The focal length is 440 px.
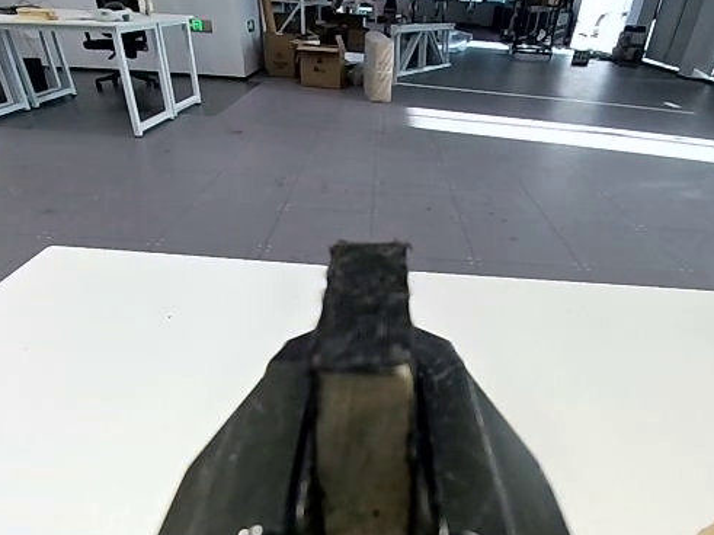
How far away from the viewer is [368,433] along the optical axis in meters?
0.06

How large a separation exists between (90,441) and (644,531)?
34.3 centimetres

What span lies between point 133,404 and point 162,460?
0.06 metres

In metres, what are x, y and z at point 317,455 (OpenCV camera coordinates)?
(-0.006, 0.028, 0.064)

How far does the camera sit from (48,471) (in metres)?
0.26

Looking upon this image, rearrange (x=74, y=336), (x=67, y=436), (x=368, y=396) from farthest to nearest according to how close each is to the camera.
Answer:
(x=74, y=336) → (x=67, y=436) → (x=368, y=396)

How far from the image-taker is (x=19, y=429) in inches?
11.34

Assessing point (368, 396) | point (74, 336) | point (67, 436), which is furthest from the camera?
point (74, 336)

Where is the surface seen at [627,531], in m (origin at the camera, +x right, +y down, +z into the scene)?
(0.156, 0.151, 0.232)

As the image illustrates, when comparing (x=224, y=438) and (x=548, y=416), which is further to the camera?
(x=548, y=416)

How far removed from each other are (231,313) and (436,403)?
14.21 inches

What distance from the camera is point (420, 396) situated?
0.223 feet

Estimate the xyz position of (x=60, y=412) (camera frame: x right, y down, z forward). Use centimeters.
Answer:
(-20.2, 9.9, 30.2)

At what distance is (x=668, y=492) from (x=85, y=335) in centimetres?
44.4

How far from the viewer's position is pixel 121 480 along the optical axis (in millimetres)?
258

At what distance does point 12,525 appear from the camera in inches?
9.17

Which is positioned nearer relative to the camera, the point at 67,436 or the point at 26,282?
the point at 67,436

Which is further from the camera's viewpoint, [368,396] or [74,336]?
[74,336]

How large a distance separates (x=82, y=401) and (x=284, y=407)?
311 millimetres

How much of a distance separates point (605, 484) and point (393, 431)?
0.27 metres

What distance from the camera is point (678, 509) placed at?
0.24 meters

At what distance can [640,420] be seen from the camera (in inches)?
11.96

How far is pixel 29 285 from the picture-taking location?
17.01 inches
